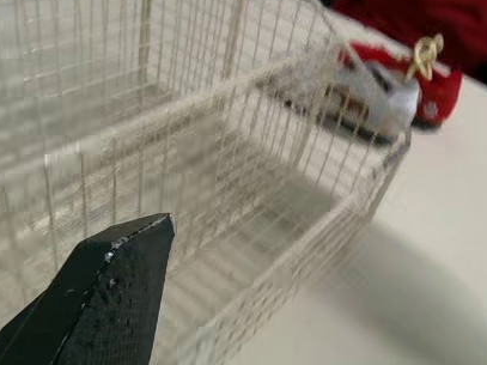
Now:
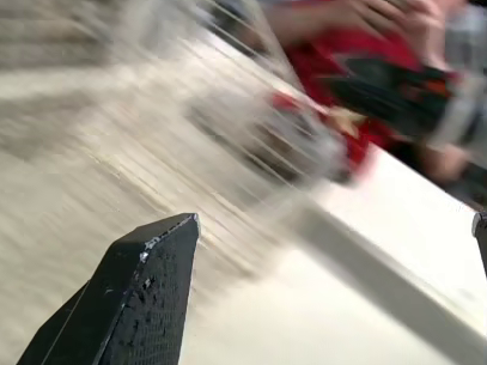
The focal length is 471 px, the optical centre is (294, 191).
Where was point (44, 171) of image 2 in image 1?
[125, 176]
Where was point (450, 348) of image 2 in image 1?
out of view
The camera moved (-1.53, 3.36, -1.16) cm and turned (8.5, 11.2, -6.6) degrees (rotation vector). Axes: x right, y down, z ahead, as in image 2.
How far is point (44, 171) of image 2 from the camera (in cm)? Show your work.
Match in image 1: (125, 176)
Lens distortion: small
Corrected for the turn = (125, 176) rotated by (-8.5, -11.2, 6.6) degrees = (10, 221)
Shift in y = 221 − 171 = 50 px
Pixels from centre = 221 − 191 = 30 px
Depth = (focal length × move down − pixels from centre × move ahead) ÷ shift = (471 × 3.36 − 30 × (-1.16)) ÷ 50 = (1582.56 − (-34.8)) ÷ 50 = 1617.36 ÷ 50 = 32.3 cm
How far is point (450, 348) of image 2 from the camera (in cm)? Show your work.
Match in image 1: out of view, so can't triangulate
Depth by eye ≈ 39.6 cm
